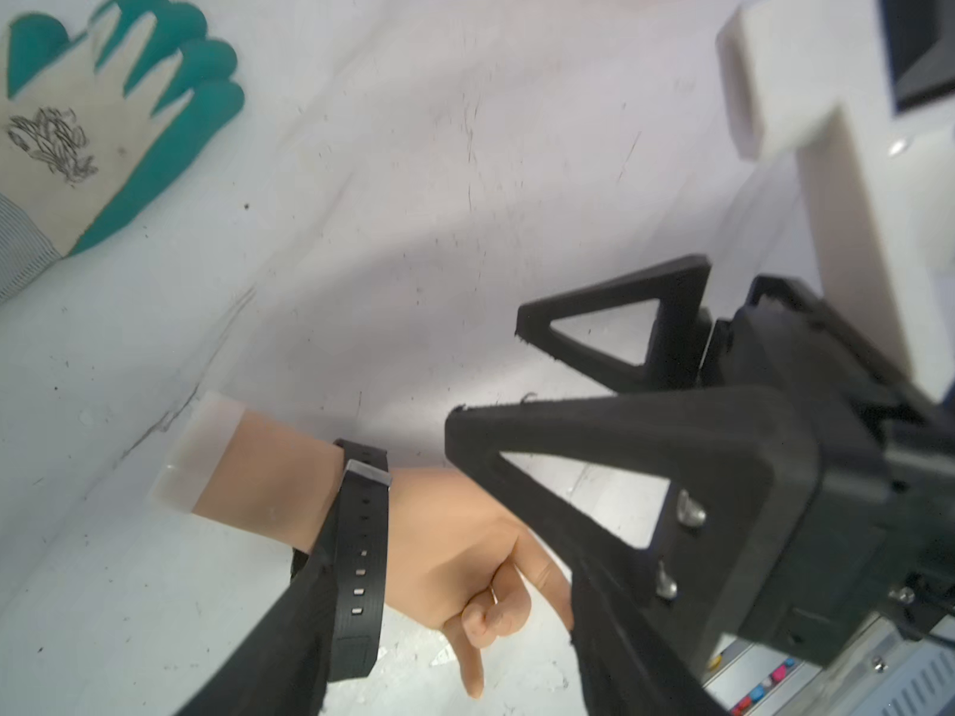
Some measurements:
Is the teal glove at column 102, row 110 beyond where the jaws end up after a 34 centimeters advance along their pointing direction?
No.
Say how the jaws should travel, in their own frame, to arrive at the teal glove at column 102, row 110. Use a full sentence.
The fingertips will meet the teal glove at column 102, row 110 after a gripper-frame move of 21.0 centimeters left, 10.1 centimeters up and 21.1 centimeters forward.
